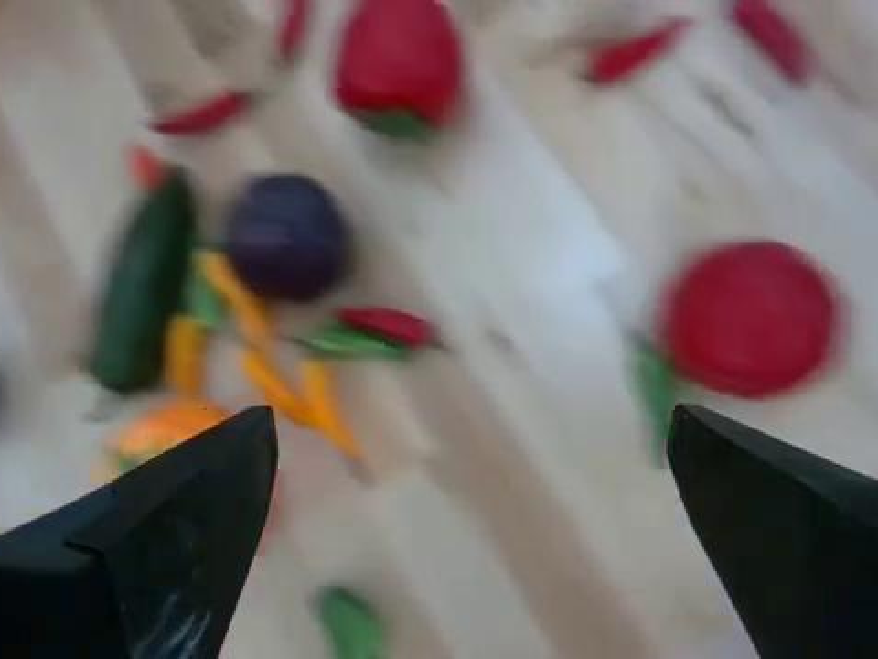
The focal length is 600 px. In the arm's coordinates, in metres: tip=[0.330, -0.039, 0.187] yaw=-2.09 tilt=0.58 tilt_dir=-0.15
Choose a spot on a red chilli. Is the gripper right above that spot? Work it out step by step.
Red chilli: at (211, 116)
Spot straight below the gripper: (529, 437)
Offset right in the image ≈ -0.174 m
Offset up in the image ≈ 0.183 m
Image right, in the arm's axes = (cos(yaw), sin(yaw)) = (cos(-2.09), sin(-2.09)) = (-0.496, -0.868)
Image up, in the arm's axes = (-sin(yaw), cos(yaw)) = (0.868, -0.496)
Move = offset right × image right + offset up × image up = -0.174 × (-0.496, -0.868) + 0.183 × (0.868, -0.496) = (0.245, 0.060) m
Goal = tip + move = (0.330, -0.039) + (0.245, 0.060) = (0.575, 0.021) m
Distance to move = √(0.245² + 0.060²) = 0.252 m
Lined up (within 0.02 m)? 0.252 ≥ 0.02, so no
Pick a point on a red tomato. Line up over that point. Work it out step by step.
Red tomato: at (750, 302)
Spot straight below the gripper: (529, 437)
Offset right in the image ≈ 0.089 m
Offset up in the image ≈ 0.051 m
Image right, in the arm's axes = (cos(yaw), sin(yaw)) = (cos(-2.09), sin(-2.09)) = (-0.496, -0.868)
Image up, in the arm's axes = (-sin(yaw), cos(yaw)) = (0.868, -0.496)
Move = offset right × image right + offset up × image up = 0.089 × (-0.496, -0.868) + 0.051 × (0.868, -0.496) = (0.000, -0.103) m
Goal = tip + move = (0.330, -0.039) + (0.000, -0.103) = (0.330, -0.142) m
Distance to move = √(0.000² + (-0.103)²) = 0.103 m
Already lined up (within 0.02 m)? 0.103 ≥ 0.02, so no
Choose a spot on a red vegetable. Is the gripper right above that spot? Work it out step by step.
Red vegetable: at (633, 54)
Spot straight below the gripper: (529, 437)
Offset right in the image ≈ 0.059 m
Offset up in the image ≈ 0.188 m
Image right, in the arm's axes = (cos(yaw), sin(yaw)) = (cos(-2.09), sin(-2.09)) = (-0.496, -0.868)
Image up, in the arm's axes = (-sin(yaw), cos(yaw)) = (0.868, -0.496)
Move = offset right × image right + offset up × image up = 0.059 × (-0.496, -0.868) + 0.188 × (0.868, -0.496) = (0.134, -0.144) m
Goal = tip + move = (0.330, -0.039) + (0.134, -0.144) = (0.464, -0.183) m
Distance to move = √(0.134² + (-0.144)²) = 0.197 m
Lined up (within 0.02 m)? 0.197 ≥ 0.02, so no
